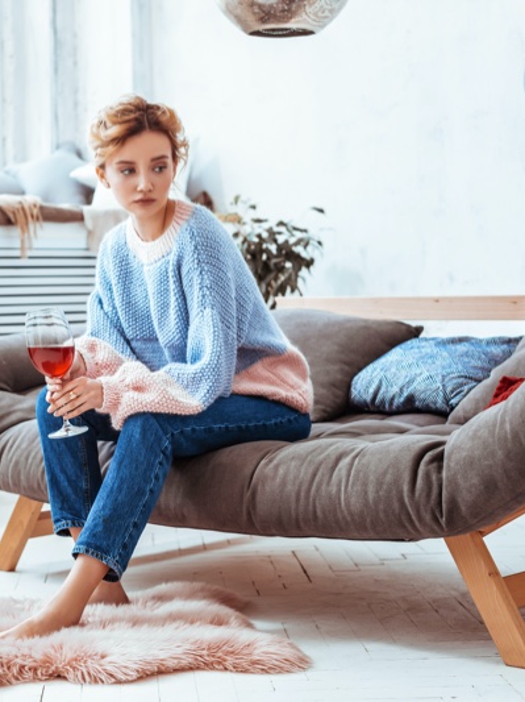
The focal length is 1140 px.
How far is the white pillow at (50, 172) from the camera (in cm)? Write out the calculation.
Edge pixels: (12, 167), (81, 166)
Real span: about 29.1 cm
Span in pixels = sqrt((81 - 12)^2 + (167 - 166)^2) = 69 px
Depth = focal length * real span / span in pixels = 1140 * 29.1 / 69 = 480.8 cm
